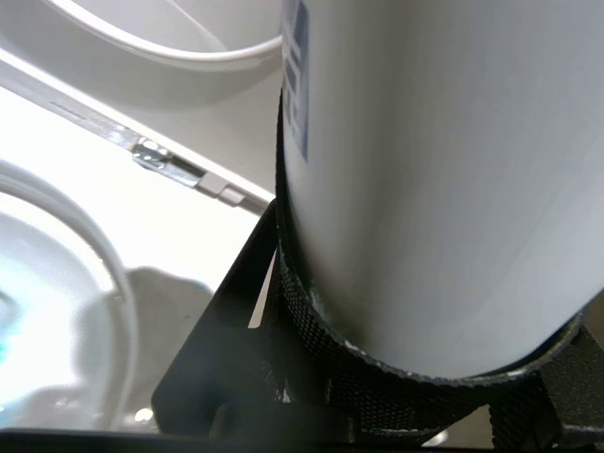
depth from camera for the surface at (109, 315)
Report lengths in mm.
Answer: The depth is 409 mm.
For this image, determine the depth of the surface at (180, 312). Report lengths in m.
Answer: 0.364 m from the camera.
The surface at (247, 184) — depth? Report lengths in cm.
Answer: That's 38.1 cm.
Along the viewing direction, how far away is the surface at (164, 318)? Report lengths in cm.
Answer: That's 35.7 cm.
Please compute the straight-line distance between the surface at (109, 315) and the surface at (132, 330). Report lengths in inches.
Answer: It comes to 1.3 in.
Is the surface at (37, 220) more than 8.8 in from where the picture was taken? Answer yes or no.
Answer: yes
